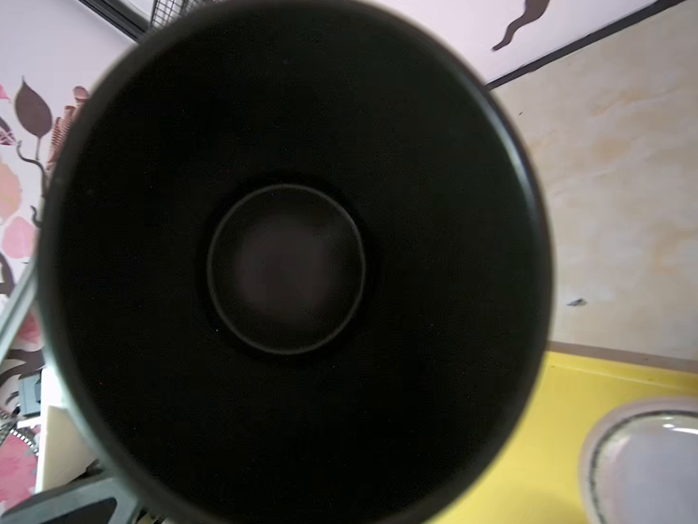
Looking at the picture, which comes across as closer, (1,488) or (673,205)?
(673,205)

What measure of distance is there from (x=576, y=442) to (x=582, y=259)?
0.477ft

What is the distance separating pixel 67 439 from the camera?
0.646 feet

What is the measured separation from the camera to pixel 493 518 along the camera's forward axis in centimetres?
29.7

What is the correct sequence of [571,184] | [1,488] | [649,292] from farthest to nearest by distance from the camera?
[1,488], [571,184], [649,292]

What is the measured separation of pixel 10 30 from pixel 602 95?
87.4 cm

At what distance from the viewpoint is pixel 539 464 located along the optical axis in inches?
11.44

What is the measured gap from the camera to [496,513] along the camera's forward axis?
29.7 centimetres

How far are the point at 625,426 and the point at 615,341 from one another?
0.140 meters

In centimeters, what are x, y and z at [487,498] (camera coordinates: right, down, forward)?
(11.6, 19.1, 30.5)

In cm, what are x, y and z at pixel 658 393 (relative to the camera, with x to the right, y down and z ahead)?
(21.0, 8.4, 26.2)

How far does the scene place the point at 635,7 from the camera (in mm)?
400

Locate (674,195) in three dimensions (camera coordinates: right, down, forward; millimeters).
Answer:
(257, -51, 301)

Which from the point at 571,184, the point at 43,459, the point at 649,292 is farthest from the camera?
the point at 571,184

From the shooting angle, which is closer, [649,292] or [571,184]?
[649,292]

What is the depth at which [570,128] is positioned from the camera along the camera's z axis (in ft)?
1.261

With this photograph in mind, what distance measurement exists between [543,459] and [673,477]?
14.6 cm

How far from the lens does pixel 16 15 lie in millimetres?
458

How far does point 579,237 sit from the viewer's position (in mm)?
338

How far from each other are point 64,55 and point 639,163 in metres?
0.845

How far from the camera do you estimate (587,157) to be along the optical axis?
0.360 metres

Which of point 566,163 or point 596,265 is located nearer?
point 596,265

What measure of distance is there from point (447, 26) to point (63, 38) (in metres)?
0.670
